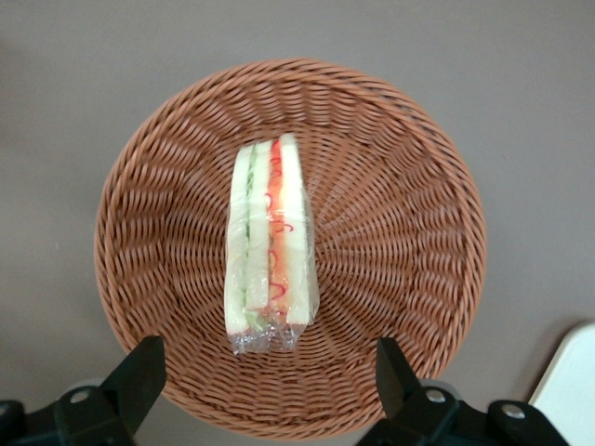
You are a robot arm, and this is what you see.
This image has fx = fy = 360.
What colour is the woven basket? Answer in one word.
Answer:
Brown
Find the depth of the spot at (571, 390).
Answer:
I'd say 0.344 m.
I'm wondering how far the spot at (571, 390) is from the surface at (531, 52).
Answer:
That's roughly 0.313 m.
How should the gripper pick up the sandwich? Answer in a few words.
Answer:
Gently, without squashing it
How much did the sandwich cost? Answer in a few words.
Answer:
Can't tell from the photo
